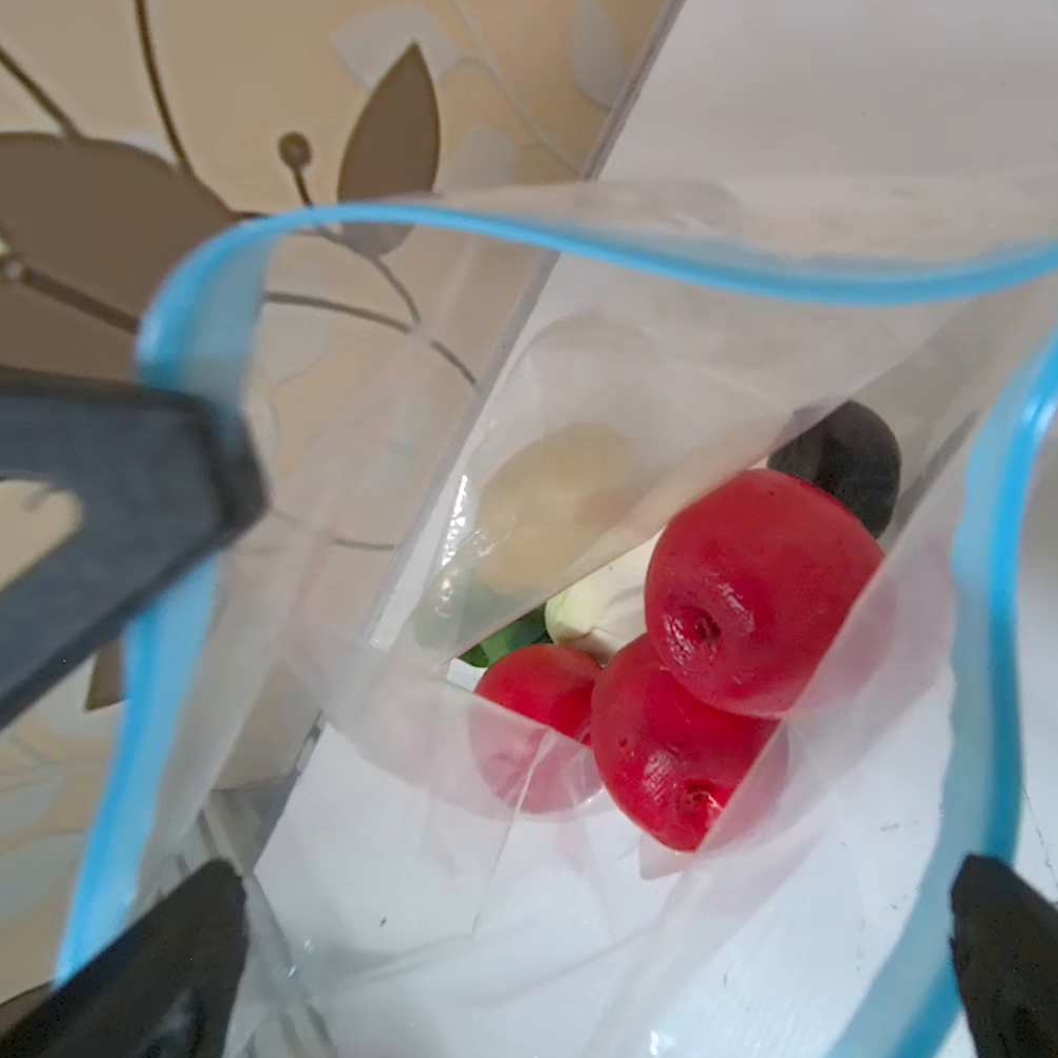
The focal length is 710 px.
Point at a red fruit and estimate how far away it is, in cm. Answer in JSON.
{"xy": [767, 559], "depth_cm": 17.6}
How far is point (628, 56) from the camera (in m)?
0.51
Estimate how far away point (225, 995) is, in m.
0.09
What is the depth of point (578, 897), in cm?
30.3
